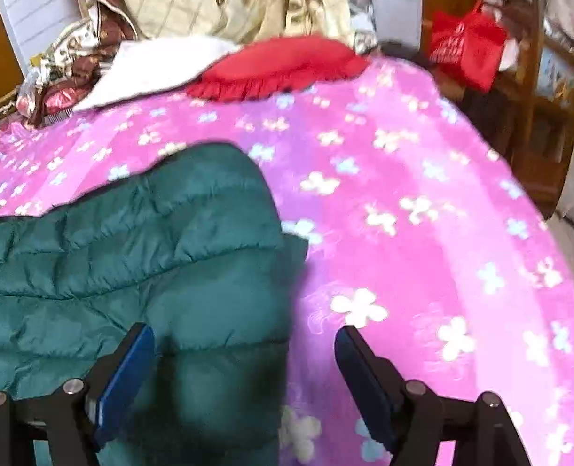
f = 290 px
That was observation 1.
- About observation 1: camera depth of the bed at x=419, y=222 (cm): 29.1
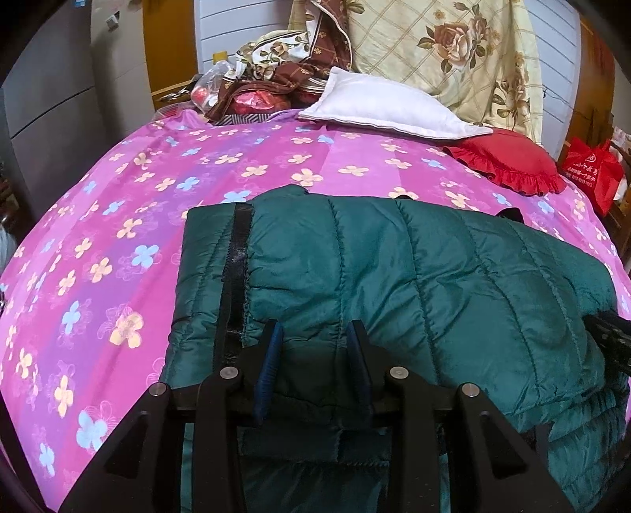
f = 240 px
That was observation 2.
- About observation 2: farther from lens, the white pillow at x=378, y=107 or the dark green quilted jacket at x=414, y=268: white pillow
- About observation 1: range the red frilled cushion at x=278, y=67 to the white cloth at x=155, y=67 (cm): 31.4
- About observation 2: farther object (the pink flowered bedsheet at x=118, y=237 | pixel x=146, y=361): pink flowered bedsheet at x=118, y=237
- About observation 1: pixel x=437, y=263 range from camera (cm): 25.5
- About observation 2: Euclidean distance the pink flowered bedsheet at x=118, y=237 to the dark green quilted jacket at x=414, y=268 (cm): 33.7
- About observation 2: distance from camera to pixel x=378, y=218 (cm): 13.7
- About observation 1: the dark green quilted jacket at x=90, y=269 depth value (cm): 15.2
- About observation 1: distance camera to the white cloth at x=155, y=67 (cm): 57.4
